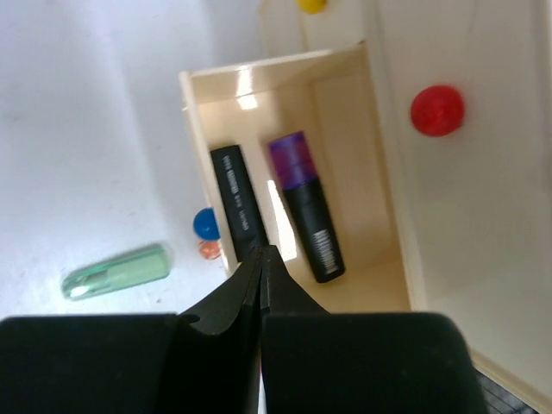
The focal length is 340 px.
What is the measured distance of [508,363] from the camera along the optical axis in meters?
0.133

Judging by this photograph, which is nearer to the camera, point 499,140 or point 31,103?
point 499,140

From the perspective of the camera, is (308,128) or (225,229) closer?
(225,229)

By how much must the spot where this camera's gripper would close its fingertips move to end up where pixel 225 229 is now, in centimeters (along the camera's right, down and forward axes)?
(-2.1, -0.9, 2.4)

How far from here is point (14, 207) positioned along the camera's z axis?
26.2cm

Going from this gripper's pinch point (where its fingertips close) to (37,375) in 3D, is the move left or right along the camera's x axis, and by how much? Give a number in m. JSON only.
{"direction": "left", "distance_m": 0.016}

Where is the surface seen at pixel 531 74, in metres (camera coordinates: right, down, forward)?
(0.072, -0.038, 0.095)

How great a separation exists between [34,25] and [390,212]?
0.976ft

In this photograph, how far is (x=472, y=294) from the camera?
5.59 inches

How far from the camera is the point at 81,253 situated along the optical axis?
280mm

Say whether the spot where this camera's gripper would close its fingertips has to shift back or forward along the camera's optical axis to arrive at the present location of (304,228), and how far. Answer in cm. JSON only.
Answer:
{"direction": "forward", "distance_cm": 8.0}

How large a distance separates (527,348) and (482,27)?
112 millimetres

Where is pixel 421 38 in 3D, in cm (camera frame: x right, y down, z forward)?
(5.5, -6.6, 13.0)

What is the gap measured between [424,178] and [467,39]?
5.8cm

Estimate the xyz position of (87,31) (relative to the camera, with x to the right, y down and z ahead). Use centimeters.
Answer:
(-14.8, -13.8, 26.1)

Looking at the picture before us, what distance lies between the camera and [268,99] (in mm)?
221

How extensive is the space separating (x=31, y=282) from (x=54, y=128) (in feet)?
0.410

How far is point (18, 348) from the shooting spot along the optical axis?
0.032 metres

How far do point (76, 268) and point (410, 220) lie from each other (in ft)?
0.860

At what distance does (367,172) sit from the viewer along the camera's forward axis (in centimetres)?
24.1

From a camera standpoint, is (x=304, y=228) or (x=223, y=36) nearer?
(x=304, y=228)

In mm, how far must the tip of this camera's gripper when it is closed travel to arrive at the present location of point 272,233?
85

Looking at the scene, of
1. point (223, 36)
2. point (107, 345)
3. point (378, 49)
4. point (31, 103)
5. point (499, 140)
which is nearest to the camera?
point (107, 345)

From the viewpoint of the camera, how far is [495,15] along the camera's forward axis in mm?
100

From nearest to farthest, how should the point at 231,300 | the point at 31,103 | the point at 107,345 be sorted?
1. the point at 107,345
2. the point at 231,300
3. the point at 31,103

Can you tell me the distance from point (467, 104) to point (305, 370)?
0.121 m

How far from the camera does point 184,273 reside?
0.307 m
